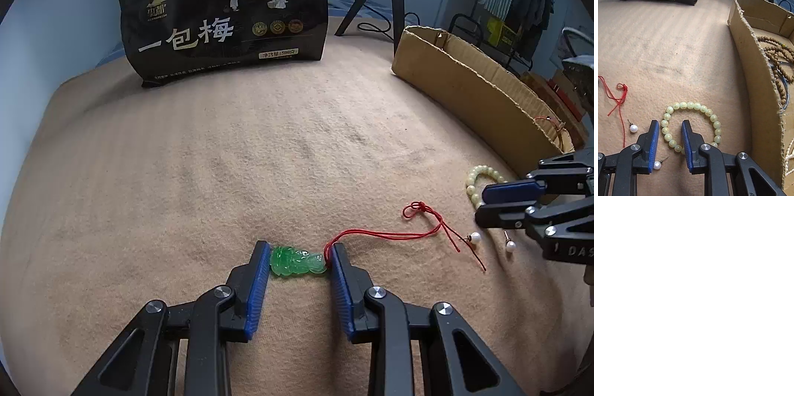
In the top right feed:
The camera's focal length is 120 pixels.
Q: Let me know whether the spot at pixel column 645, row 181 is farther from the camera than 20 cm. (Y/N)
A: N
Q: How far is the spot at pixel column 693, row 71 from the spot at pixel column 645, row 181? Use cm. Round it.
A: 14 cm
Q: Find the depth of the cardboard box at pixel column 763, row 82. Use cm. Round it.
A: 9 cm
